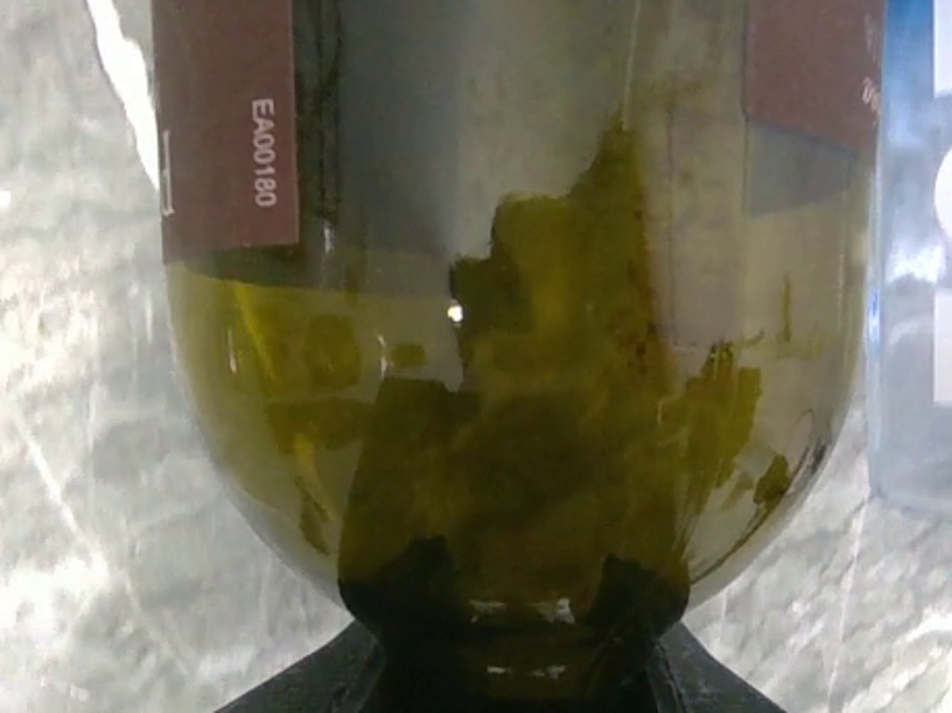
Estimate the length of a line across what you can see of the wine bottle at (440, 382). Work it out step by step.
Physical size ≈ 6.4 cm
Edges: (185, 382), (851, 382)
Size in pixels = 851 - 185 = 666 px
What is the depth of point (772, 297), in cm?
7.8
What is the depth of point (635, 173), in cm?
7.0
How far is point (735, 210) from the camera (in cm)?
7.3
